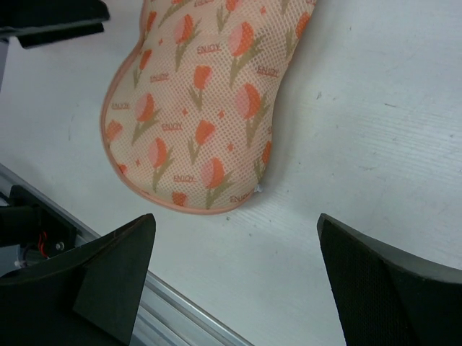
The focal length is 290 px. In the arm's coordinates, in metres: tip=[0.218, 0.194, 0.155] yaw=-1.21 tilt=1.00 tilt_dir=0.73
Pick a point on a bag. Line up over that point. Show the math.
Bag: at (206, 101)
Where the gripper would land: (307, 199)
Error right in the picture ≈ -0.072 m
Error up in the picture ≈ 0.088 m
Picture right, in the arm's axes = (cos(yaw), sin(yaw)) = (cos(-1.21), sin(-1.21)) = (0.353, -0.936)
Picture up, in the arm's axes = (-sin(yaw), cos(yaw)) = (0.936, 0.353)
Move = error right × picture right + error up × picture up = -0.072 × (0.353, -0.936) + 0.088 × (0.936, 0.353) = (0.057, 0.098) m
Goal = tip + move = (0.218, 0.194) + (0.057, 0.098) = (0.275, 0.292) m
Length of the move = √(0.057² + 0.098²) = 0.113 m
Lined up before the move (within 0.02 m)? 0.113 ≥ 0.02, so no
